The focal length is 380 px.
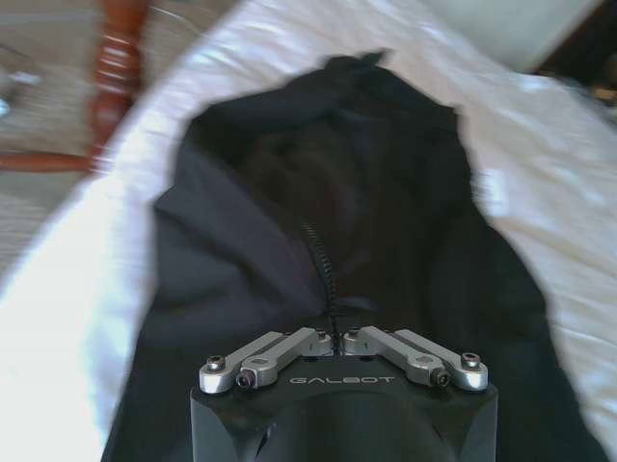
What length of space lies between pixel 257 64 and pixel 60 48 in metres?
1.133

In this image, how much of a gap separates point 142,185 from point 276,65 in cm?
37.5

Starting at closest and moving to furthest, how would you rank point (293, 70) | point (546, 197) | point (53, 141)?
point (293, 70), point (546, 197), point (53, 141)

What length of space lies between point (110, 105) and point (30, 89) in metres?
0.671

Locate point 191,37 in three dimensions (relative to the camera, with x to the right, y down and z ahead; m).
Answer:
(-0.562, -0.944, 1.781)

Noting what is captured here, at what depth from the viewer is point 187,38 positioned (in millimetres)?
1758

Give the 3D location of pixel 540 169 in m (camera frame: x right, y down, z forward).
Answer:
(0.581, -0.168, 0.952)

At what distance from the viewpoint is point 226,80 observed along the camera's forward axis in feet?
1.816

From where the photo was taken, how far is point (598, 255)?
31.31 inches

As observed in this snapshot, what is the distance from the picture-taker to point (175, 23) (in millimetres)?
1787

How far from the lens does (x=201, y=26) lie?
73.83 inches

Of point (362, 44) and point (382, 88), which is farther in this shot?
point (362, 44)

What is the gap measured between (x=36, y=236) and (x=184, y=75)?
2.075ft

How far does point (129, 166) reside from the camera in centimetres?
39.3

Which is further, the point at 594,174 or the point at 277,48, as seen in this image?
the point at 594,174

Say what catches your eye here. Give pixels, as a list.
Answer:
- jacket (386, 221)

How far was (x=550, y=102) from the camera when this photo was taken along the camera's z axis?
1.517 m

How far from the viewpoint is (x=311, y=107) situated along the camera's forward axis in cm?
50.0
